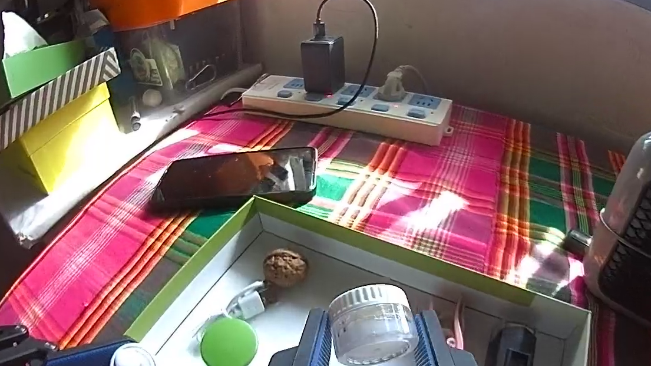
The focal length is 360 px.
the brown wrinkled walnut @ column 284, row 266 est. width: 2.9 cm
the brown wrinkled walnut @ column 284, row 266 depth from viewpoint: 22.5 cm
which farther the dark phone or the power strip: the power strip
